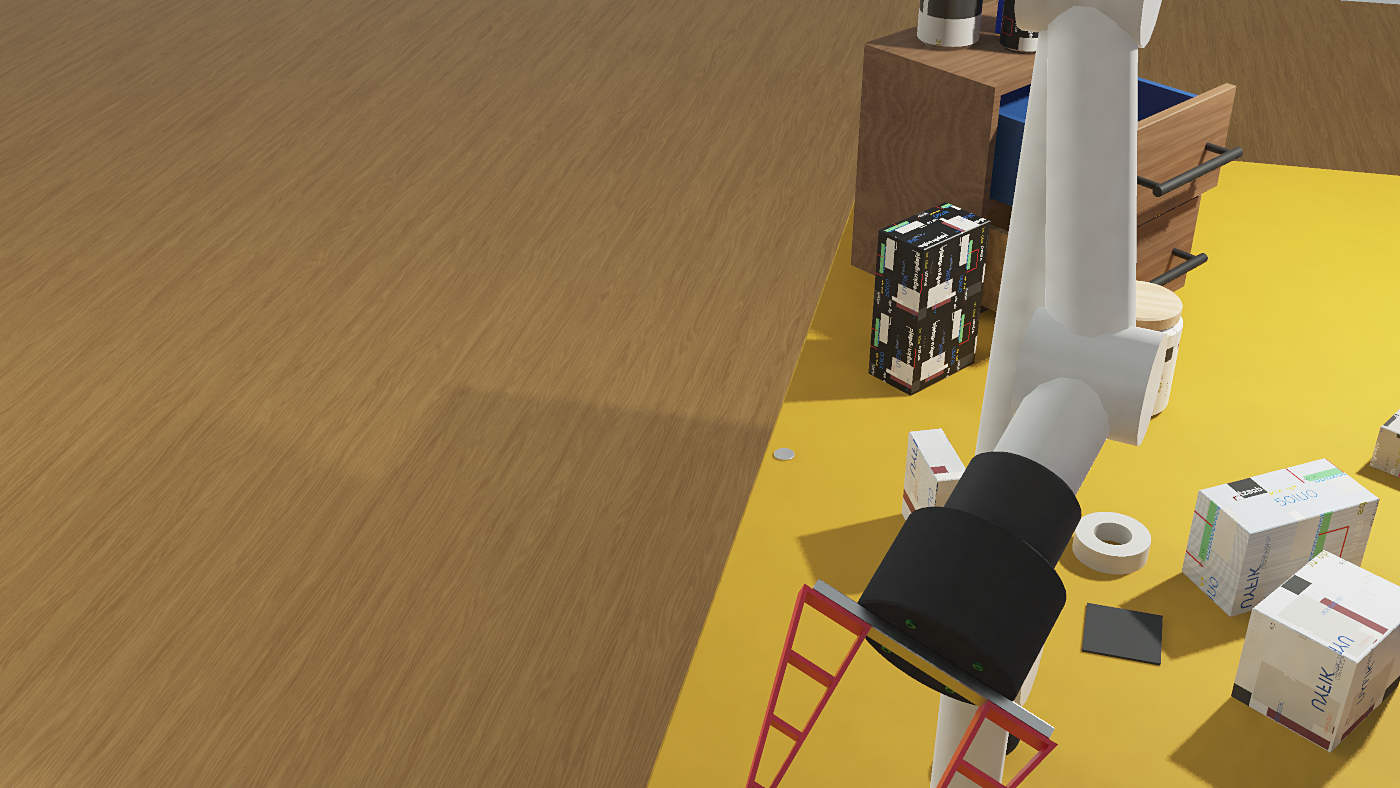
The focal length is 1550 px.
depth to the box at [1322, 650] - 1.09 metres
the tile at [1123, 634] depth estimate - 1.23 metres
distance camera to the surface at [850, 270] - 1.77 metres
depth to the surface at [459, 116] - 4.48 metres
